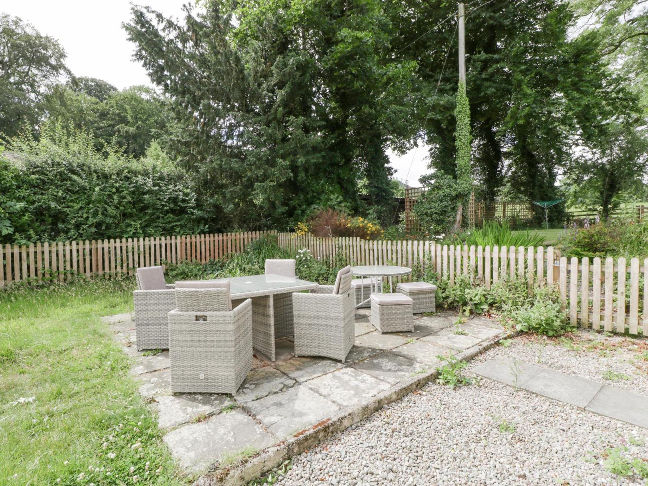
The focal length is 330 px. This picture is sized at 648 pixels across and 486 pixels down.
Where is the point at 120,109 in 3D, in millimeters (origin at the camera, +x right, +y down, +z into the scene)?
(-16349, -10691, 26375)

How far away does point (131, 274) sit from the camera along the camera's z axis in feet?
26.2

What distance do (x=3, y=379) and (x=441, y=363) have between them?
4012 mm

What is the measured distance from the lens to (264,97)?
9617 millimetres

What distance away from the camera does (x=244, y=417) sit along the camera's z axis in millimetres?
2283

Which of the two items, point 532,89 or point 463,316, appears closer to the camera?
point 463,316

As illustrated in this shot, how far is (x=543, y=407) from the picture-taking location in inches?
97.3

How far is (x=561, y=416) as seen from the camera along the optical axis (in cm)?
235

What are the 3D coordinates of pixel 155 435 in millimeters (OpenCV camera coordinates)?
(-1065, 1217, 2074)

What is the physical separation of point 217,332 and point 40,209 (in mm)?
7414

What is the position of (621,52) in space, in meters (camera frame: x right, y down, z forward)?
(15.05, -9.62, 16.61)

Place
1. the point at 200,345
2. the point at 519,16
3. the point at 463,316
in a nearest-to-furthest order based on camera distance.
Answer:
the point at 200,345 < the point at 463,316 < the point at 519,16

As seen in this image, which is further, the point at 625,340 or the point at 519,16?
the point at 519,16

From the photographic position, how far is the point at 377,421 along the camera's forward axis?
2.33m

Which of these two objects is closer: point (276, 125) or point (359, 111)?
point (276, 125)

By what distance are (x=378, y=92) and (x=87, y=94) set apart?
29409 mm

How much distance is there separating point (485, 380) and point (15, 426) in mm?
3564

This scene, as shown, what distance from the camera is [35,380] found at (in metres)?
2.88

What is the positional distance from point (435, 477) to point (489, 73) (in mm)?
16004

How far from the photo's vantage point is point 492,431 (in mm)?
2188

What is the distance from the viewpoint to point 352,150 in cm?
1227

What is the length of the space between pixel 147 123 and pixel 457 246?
27.5 m

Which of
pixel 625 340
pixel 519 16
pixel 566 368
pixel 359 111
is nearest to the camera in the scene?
pixel 566 368
